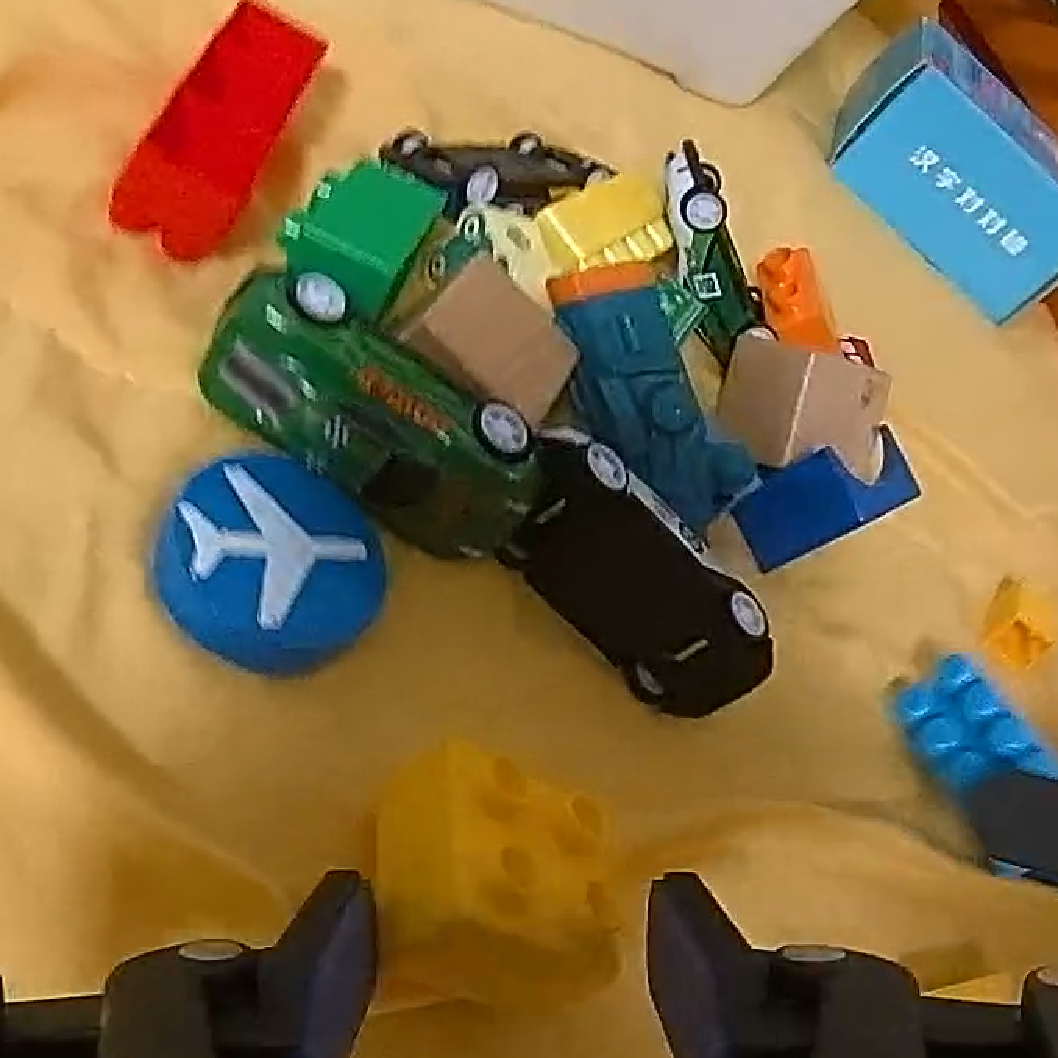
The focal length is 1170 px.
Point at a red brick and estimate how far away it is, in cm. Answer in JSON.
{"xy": [216, 128], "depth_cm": 20.0}
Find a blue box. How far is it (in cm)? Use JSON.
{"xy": [966, 194], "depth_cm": 38.5}
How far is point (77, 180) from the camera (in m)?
0.199
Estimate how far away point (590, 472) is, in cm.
19.9
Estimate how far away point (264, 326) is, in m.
0.178
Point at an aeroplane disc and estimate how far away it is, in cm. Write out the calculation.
Position in the image: (269, 560)
Edges: (166, 506), (370, 627)
Size in pixels = sqrt((370 - 166)^2 + (627 - 506)^2) = 237 px
Real size: about 3.7 cm
Distance = focal length * real size / size in pixels = 1170 * 3.7 / 237 = 18.3 cm
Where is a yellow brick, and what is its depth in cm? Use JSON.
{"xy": [498, 888], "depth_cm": 14.5}
